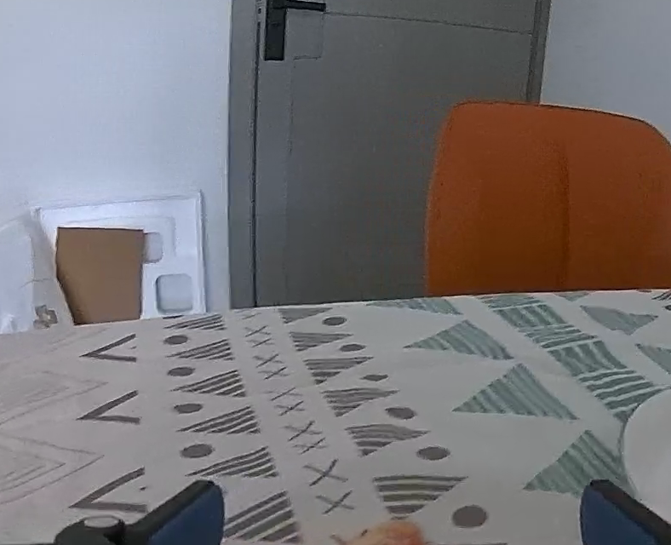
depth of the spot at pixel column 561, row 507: 1.0 ft
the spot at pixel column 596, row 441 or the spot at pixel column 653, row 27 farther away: The spot at pixel column 653, row 27
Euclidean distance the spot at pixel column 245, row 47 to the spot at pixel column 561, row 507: 4.8 ft
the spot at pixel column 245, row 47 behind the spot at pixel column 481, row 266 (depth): 2.6 ft
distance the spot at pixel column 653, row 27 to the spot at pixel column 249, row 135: 3.4 ft
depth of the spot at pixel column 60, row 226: 5.2 ft
